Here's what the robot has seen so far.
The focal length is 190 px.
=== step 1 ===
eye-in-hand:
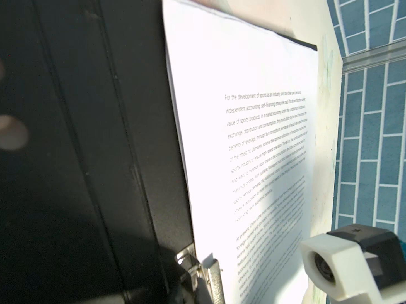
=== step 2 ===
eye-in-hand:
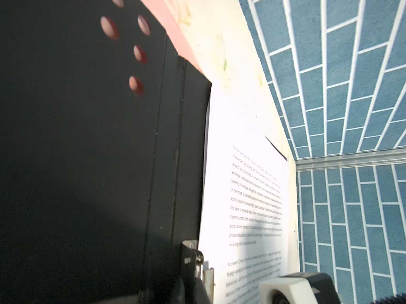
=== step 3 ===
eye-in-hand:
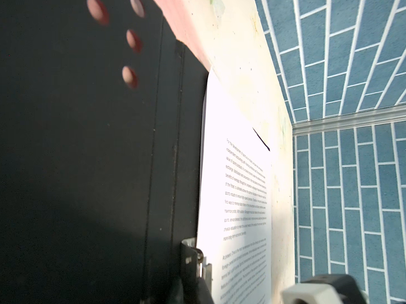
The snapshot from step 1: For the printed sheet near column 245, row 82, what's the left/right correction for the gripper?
Right: 42 millimeters.
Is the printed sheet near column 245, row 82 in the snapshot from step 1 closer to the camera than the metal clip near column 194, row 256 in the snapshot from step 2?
No.
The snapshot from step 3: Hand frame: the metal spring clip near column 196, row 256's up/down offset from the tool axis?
Up: 15 millimeters.
